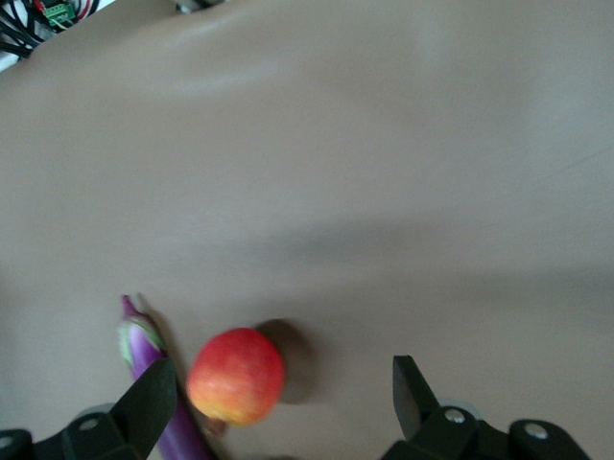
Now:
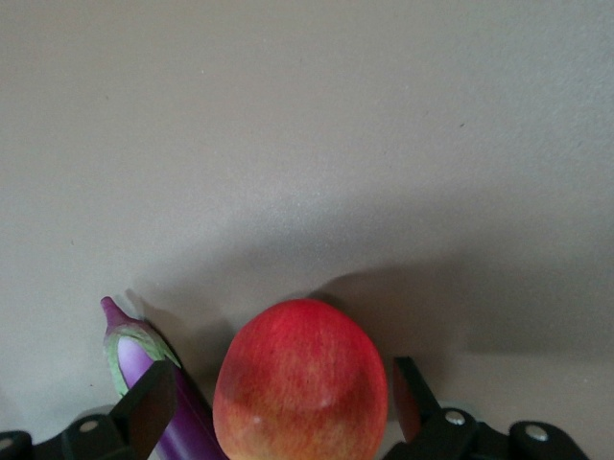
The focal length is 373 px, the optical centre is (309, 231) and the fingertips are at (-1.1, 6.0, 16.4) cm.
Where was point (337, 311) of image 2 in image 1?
[263, 338]
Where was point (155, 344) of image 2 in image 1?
[152, 331]
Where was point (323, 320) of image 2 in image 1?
[254, 343]
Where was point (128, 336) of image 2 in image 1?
[135, 324]
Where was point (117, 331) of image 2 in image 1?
[129, 319]
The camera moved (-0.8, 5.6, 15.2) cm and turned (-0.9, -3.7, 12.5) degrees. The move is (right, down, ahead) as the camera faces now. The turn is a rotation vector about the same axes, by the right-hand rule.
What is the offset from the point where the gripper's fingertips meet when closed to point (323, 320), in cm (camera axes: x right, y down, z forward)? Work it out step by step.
Same point in image 1: (254, 343)
Lens distortion: small
With the camera's turn undone = (254, 343) rotated by (0.9, 3.7, -12.5) degrees = (303, 343)
Shift in y = 343 - 320 = 23 px
Pixels from centre = 343 - 231 = 112 px
Depth = (focal length · move down - pixels from centre · move ahead) / shift = (373 · 5.6 - 112 · 15.2) / 23 = (2088.8 - 1702.4) / 23 = 386.4 / 23 = 16.8 cm
Right of the camera = (x - centre x) · depth / focal length = (323 - 309) · 16.8 / 373 = 0.6 cm
Down from the camera = (y - centre y) · depth / focal length = (320 - 231) · 16.8 / 373 = 4.0 cm
From the fingertips = (right, down, depth) - fingertips = (0.6, 4.0, 16.8) - (-1.1, 6.0, 16.4) = (1.7, -2.0, 0.4) cm
Between the fingers? maybe
